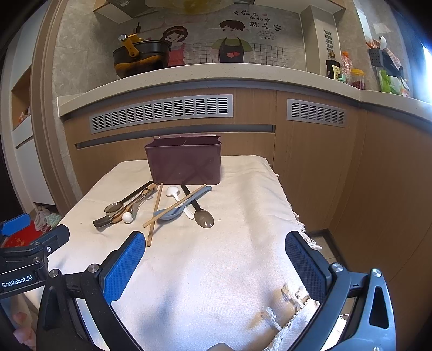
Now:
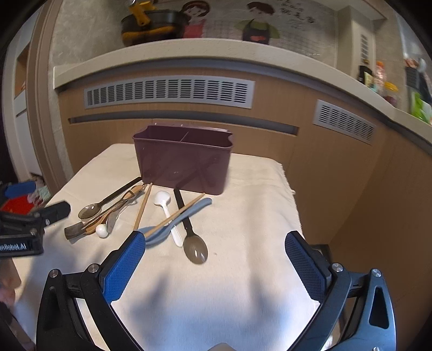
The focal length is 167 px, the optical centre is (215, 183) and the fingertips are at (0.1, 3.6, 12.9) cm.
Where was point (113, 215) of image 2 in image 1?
[135, 206]
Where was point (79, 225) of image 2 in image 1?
[106, 217]
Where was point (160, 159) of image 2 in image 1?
[166, 166]
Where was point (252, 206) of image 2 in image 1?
[244, 187]
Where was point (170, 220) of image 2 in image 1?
[181, 203]
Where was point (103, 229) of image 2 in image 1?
[129, 216]
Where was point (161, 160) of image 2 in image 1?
[167, 167]
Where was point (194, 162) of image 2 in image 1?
[193, 165]
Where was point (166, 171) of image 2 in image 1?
[172, 174]
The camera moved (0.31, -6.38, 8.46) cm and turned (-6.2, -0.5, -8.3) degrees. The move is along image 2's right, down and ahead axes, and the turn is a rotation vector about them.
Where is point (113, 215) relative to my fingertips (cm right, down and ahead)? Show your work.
Same point in image 1: (135, 206)
Lens distortion: too large to triangulate
Depth ≈ 23.7 cm
Right of the camera ≈ -17.0 cm
Down from the camera ≈ 5.4 cm
Offset = (right, down, depth) - fingertips = (-17.0, 5.4, 23.7) - (0.1, 3.6, 12.9) = (-17.1, 1.8, 10.8) cm
Between the fingers? no
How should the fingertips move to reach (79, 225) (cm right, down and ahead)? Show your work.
Same point in image 1: (106, 217)
Lens distortion: too large to triangulate
Depth ≈ 20.7 cm
Right of the camera ≈ -23.2 cm
Down from the camera ≈ 7.1 cm
Offset = (right, down, depth) - fingertips = (-23.2, 7.1, 20.7) - (0.1, 3.6, 12.9) = (-23.3, 3.5, 7.8) cm
Between the fingers? no
